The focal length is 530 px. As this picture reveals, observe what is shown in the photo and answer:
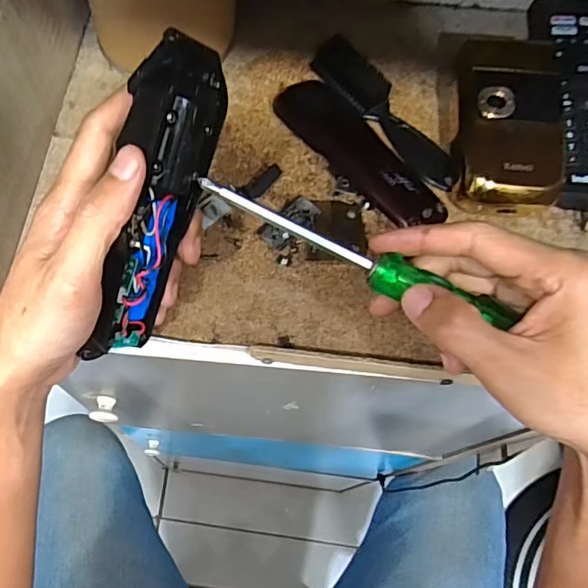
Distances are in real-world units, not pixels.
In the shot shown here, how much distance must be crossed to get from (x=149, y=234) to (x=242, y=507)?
5.542ft

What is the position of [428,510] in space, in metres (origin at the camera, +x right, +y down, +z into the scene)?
(0.153, 0.254, 0.623)

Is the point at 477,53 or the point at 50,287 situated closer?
the point at 50,287

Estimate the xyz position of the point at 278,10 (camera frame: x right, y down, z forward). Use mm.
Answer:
(-15, -217, 426)

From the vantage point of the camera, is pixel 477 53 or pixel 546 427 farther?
pixel 477 53

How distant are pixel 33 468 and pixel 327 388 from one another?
47.4cm

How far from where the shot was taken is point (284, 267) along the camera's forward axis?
33.6cm

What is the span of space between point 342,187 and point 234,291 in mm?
101

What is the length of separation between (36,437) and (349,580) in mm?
432

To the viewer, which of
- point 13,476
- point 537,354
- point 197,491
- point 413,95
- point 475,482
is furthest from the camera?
point 197,491

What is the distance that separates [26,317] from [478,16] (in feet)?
1.314

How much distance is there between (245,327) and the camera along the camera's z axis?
315 mm

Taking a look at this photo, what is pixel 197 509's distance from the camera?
1.695 m

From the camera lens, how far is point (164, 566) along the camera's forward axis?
0.569m

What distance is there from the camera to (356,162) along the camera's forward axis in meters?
0.357

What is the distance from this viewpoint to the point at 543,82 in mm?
357

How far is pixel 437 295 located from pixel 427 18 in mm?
272

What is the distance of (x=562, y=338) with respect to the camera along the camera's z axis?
0.809ft

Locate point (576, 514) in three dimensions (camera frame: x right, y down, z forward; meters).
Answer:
(0.149, 0.119, 0.297)

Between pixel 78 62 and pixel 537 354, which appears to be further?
pixel 78 62

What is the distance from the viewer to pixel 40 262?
0.235 metres

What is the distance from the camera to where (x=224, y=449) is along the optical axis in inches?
38.88

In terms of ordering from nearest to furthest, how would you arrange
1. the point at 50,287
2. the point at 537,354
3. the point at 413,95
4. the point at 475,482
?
the point at 50,287, the point at 537,354, the point at 413,95, the point at 475,482
